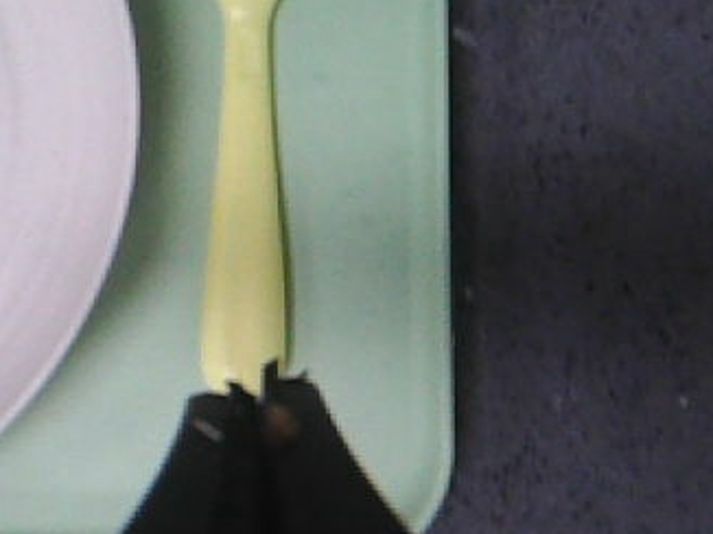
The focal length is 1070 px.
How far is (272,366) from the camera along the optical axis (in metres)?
0.273

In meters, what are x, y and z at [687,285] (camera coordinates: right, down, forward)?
(0.083, 0.004, 0.287)

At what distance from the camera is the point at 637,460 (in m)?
0.286

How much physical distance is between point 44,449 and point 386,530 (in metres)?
0.212

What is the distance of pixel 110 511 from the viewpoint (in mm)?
280

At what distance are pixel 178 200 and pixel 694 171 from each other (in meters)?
0.133

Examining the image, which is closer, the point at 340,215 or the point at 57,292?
the point at 57,292

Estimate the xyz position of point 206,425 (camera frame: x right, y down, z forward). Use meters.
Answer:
(-0.014, 0.015, 0.104)

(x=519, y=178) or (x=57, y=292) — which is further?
(x=519, y=178)

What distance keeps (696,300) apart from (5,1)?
19.4cm

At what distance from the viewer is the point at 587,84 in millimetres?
286

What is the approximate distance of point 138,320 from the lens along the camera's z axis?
0.280 meters

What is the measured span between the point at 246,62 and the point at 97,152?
0.152 feet

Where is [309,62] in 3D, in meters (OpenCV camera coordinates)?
(-0.012, -0.054, 0.281)

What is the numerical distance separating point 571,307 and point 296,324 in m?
0.070

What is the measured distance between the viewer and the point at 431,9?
278 mm

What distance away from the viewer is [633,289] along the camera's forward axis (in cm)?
28.6

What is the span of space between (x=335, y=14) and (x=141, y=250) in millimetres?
81

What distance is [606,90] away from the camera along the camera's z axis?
0.286 metres

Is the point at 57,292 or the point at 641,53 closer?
the point at 57,292

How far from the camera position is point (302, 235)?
0.281 metres
